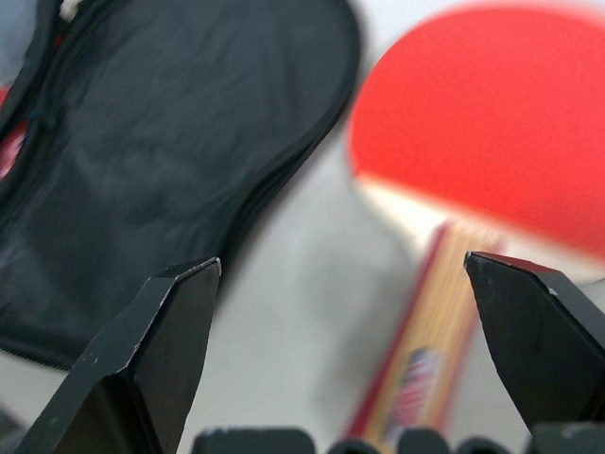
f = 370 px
Give me the range from the camera to the spot at pixel (77, 121).
a: 12.3 centimetres b: 21.7 centimetres
b
Where along the depth axis is the spot at pixel (301, 340), counting from the camera?
a: 3.6 centimetres b: 16.4 centimetres c: 9.9 centimetres d: 6.0 centimetres
b
Find how much deeper the spot at pixel (373, 185) is than the spot at pixel (548, 287) in this image.
a: 15.4 centimetres b: 10.6 centimetres
b
the depth at the spot at pixel (319, 289)?
a: 9.5 centimetres b: 17.0 centimetres
b
